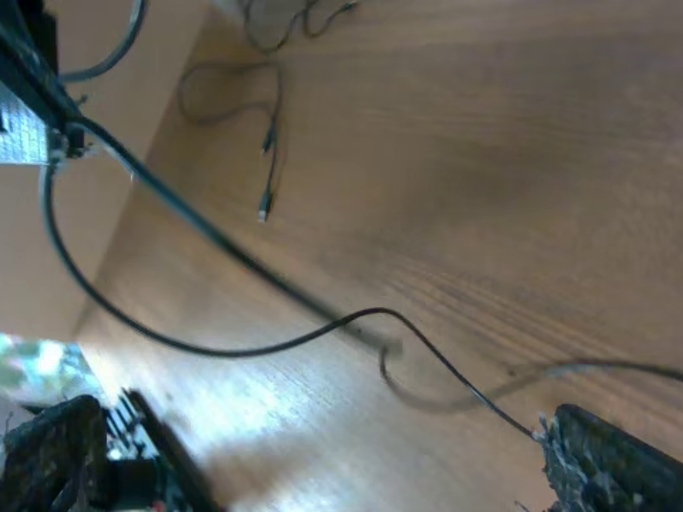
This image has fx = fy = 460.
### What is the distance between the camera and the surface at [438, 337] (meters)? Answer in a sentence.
Along the camera's viewing axis, the surface at [438, 337] is 0.410 meters out.

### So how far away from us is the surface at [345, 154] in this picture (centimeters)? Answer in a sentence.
Looking through the camera, the surface at [345, 154] is about 56.3 centimeters away.

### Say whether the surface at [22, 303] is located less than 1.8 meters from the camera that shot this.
yes

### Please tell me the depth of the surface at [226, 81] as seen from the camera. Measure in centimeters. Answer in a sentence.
Seen from the camera, the surface at [226, 81] lies at a depth of 83.4 centimeters.

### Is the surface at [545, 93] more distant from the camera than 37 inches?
no

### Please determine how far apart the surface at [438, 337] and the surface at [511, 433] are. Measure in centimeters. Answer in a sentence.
The direct distance between the surface at [438, 337] and the surface at [511, 433] works out to 9.6 centimeters.

